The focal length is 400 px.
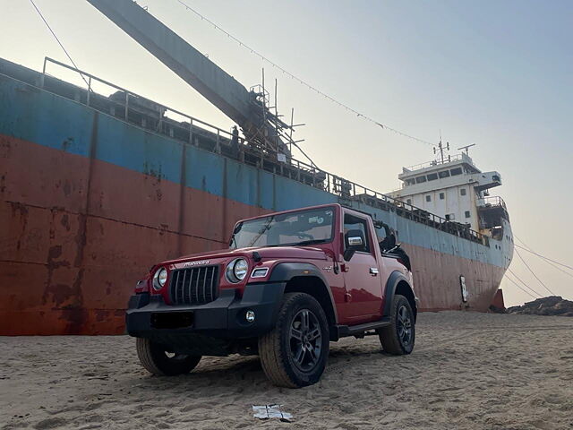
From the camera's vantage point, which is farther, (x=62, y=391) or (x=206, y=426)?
(x=62, y=391)

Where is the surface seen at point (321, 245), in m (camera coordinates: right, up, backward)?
(0.42, -0.37, -4.83)

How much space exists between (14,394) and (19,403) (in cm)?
36

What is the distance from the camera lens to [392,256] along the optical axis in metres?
6.42

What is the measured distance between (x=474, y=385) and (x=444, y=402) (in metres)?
0.75

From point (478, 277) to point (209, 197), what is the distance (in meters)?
24.6

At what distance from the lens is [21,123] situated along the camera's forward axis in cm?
877

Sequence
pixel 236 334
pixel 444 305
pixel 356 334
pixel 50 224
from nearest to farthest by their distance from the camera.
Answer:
1. pixel 236 334
2. pixel 356 334
3. pixel 50 224
4. pixel 444 305

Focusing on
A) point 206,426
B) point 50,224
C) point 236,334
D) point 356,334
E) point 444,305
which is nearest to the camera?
point 206,426

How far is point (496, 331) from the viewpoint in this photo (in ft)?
33.7

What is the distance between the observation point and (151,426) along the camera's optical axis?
2.89 m

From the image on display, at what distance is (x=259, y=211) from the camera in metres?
14.6

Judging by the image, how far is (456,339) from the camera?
8.22 metres

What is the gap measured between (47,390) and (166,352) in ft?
4.25

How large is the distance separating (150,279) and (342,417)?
243 cm

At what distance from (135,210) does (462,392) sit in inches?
347

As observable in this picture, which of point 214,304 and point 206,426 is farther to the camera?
point 214,304

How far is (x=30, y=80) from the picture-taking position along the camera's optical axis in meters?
10.5

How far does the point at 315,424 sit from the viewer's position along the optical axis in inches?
117

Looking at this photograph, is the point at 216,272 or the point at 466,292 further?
the point at 466,292

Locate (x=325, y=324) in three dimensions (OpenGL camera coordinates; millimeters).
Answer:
(409, -1151, -4246)

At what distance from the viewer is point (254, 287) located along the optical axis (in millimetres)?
3705

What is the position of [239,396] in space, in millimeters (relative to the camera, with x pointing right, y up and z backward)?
(-430, -1657, -3697)
